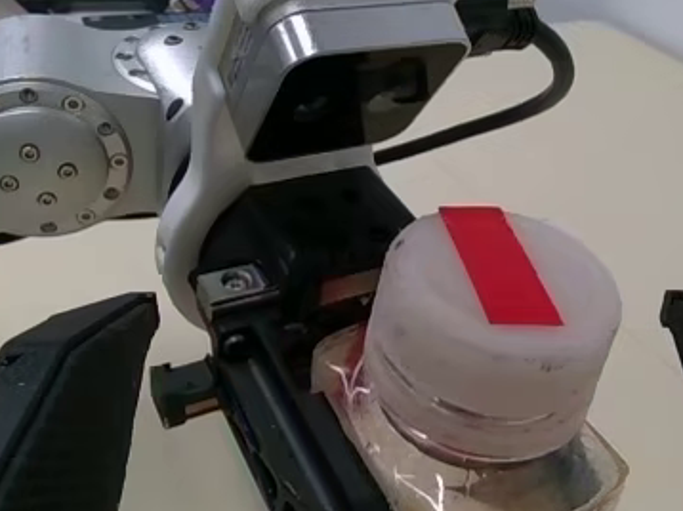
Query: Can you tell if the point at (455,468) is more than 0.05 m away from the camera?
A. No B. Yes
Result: B
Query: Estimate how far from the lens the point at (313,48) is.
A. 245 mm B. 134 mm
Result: B
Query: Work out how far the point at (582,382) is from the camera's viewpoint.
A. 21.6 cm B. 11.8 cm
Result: B
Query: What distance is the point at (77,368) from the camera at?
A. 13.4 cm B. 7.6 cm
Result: B
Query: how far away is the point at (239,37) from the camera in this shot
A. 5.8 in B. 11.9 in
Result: A
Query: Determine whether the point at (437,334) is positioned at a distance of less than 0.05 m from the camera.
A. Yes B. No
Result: B
